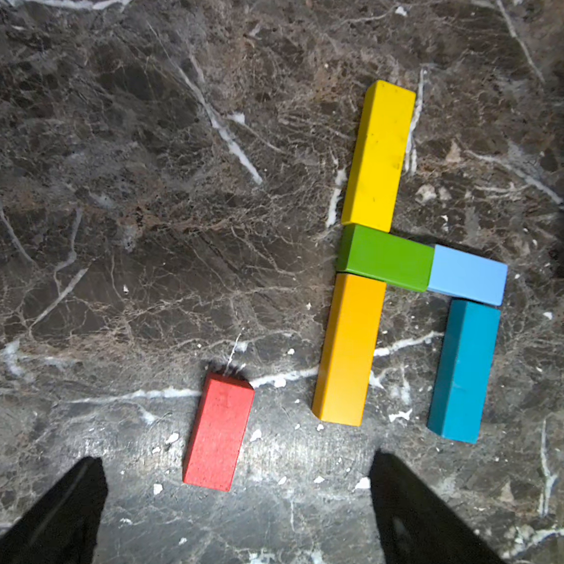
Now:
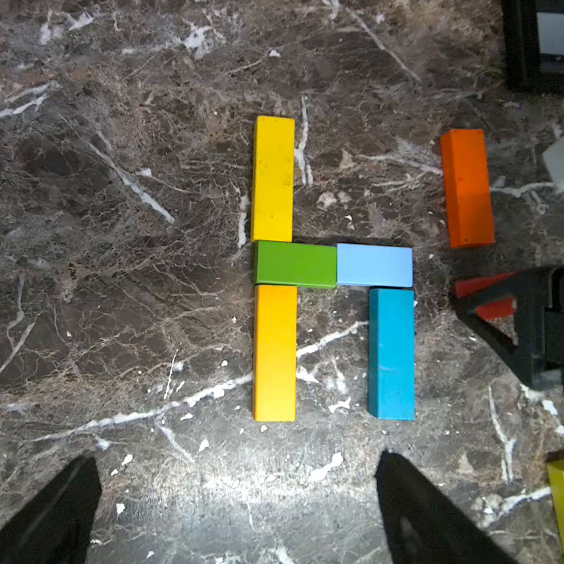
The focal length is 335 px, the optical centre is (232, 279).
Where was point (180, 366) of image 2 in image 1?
[243, 347]
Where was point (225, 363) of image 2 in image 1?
[291, 352]
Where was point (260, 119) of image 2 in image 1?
[380, 84]
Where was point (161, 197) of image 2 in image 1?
[251, 151]
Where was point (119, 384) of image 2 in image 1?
[175, 354]
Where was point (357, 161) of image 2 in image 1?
[465, 157]
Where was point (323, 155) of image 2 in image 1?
[432, 142]
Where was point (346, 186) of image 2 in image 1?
[448, 183]
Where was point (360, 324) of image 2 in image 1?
[435, 335]
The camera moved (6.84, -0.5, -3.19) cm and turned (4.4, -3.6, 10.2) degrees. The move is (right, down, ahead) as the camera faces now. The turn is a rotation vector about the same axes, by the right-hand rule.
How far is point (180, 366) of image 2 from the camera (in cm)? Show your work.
In image 1: (243, 347)
Lens distortion: small
Without the rotation = (243, 347) rotated by (-4.4, 3.6, -10.2) degrees = (279, 370)
Shift in x = 279 - 180 = 99 px
Pixels from centre = 279 - 232 = 47 px
Depth = (focal length × move right - pixels from centre × move ahead) / shift = (335 × 6.84 - 47 × (-3.19)) / 99 = (2291.4 - (-149.93)) / 99 = 2441.33 / 99 = 24.7 cm
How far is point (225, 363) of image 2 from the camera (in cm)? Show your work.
In image 1: (291, 352)
Lens distortion: small
Without the rotation = (291, 352) rotated by (-4.4, 3.6, -10.2) degrees = (329, 367)
Shift in x = 329 - 225 = 104 px
Pixels from centre = 329 - 232 = 97 px
Depth = (focal length × move right - pixels from centre × move ahead) / shift = (335 × 6.84 - 97 × (-3.19)) / 104 = (2291.4 - (-309.43)) / 104 = 2600.83 / 104 = 25.0 cm
